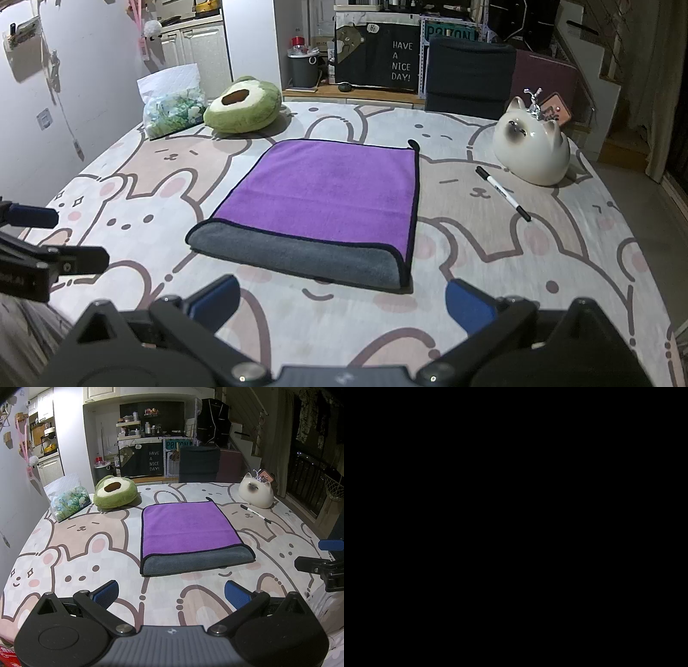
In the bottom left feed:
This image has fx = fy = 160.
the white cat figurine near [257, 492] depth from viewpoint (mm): 576
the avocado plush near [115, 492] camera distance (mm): 525
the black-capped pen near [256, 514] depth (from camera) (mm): 562
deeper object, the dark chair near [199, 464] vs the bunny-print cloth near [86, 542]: dark chair
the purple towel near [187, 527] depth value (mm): 488
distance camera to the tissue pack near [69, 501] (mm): 534
